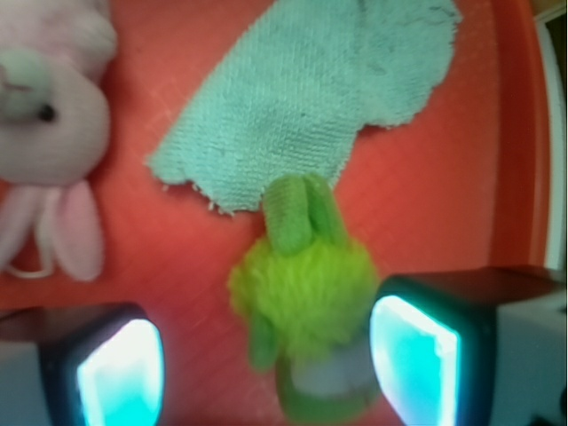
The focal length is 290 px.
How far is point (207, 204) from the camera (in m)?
0.103
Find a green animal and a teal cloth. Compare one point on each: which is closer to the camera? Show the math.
Green animal: pixel (305, 305), depth ≈ 7.6 cm
Teal cloth: pixel (311, 89), depth ≈ 9.8 cm
Comparison: 7.6 < 9.8
Answer: green animal
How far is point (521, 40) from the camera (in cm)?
12.0
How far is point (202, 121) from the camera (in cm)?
9.0
